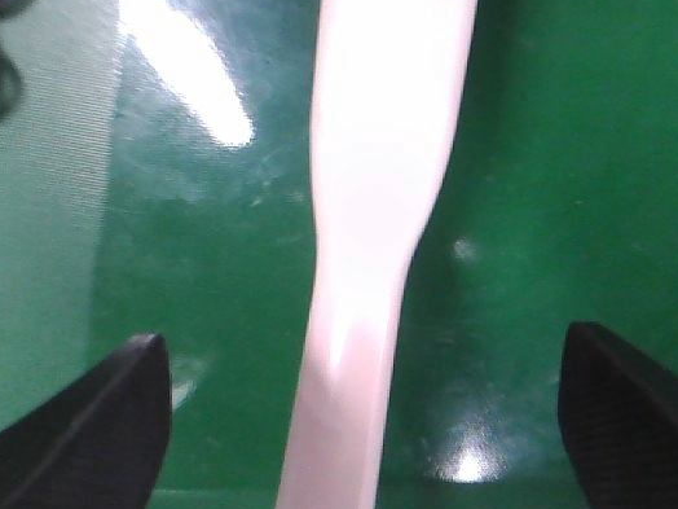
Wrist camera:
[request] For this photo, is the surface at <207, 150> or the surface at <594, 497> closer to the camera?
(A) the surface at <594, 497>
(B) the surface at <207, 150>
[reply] A
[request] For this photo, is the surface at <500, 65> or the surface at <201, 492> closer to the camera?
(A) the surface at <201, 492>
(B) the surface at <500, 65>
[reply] B
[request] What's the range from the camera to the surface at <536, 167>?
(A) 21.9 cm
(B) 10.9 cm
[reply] A
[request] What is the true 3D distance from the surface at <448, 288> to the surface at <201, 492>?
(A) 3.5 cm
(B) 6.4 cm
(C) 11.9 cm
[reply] C
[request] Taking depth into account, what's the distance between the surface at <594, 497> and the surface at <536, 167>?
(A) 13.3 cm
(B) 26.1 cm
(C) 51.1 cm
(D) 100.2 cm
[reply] A
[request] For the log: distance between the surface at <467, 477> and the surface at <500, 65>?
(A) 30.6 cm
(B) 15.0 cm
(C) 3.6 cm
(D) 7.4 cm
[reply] B
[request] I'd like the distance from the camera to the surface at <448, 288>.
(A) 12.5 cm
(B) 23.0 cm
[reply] B
